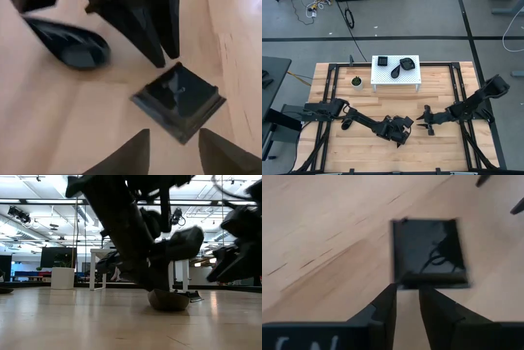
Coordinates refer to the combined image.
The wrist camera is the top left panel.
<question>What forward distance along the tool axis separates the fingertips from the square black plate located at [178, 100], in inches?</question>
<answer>2.1 inches</answer>
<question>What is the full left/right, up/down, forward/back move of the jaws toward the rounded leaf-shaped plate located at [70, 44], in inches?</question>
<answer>left: 3.7 inches, up: 1.9 inches, forward: 3.4 inches</answer>
